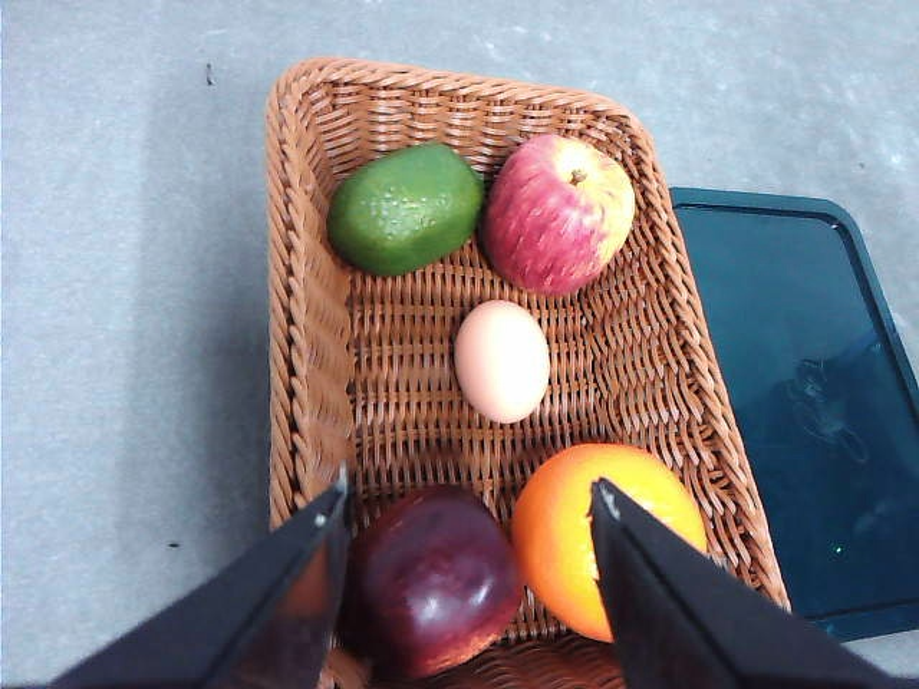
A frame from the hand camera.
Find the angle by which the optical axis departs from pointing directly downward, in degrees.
28
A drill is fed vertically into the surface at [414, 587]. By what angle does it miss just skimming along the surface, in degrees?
74
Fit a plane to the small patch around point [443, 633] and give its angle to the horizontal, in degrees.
34
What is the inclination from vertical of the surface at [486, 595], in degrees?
65
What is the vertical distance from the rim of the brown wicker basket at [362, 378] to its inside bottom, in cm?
5.4
